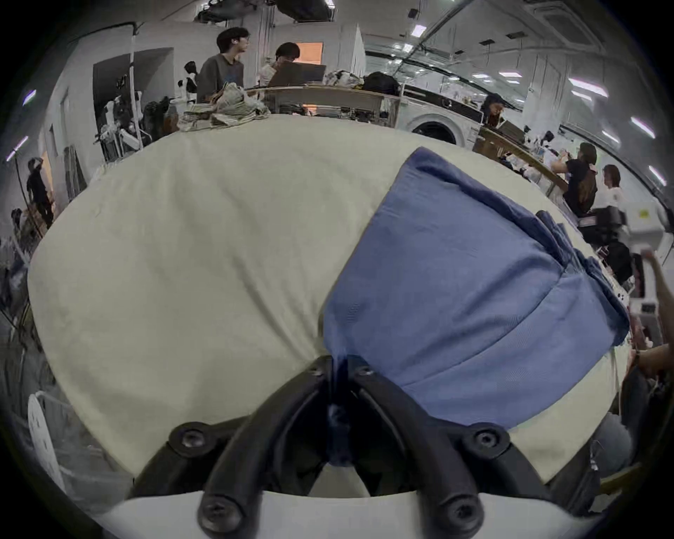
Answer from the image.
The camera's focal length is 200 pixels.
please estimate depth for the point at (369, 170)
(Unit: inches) 10.2 in
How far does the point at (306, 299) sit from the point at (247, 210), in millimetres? 106 mm
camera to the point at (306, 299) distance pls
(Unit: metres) 0.136 m
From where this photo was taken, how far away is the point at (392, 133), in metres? 0.593 m
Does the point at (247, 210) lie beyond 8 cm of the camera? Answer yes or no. Yes
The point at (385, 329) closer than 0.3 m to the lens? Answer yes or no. Yes
